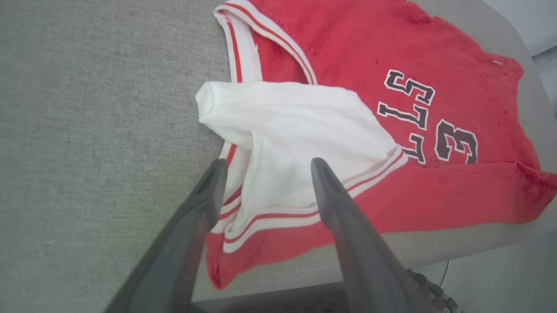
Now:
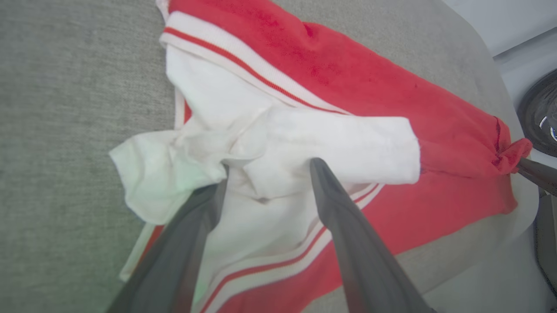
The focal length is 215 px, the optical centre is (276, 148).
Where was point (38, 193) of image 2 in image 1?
[158, 114]
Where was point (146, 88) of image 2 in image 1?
[221, 54]
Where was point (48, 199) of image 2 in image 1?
[163, 118]
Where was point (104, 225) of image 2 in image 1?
[195, 139]
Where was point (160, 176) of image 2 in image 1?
[231, 110]
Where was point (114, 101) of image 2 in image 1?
[202, 62]
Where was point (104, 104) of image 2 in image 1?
[196, 63]
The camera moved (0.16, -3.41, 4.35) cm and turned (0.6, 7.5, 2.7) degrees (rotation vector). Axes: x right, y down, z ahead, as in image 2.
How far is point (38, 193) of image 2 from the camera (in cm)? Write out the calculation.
In image 1: (158, 114)
Lens distortion: too large to triangulate
Estimated depth ≈ 8.0 cm
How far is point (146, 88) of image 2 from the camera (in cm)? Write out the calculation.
In image 1: (221, 54)
Lens distortion: small
With the camera's turn undone = (221, 54) rotated by (-0.6, -7.5, -2.7) degrees = (186, 56)
Shift in x = 186 - 146 = 40 px
Pixels from centre = 186 - 276 = -90 px
Depth = (focal length * move right - pixels from centre * move ahead) / shift = (215 * 0.16 - (-90) * 4.35) / 40 = (34.4 - (-391.5)) / 40 = 425.9 / 40 = 10.6 cm
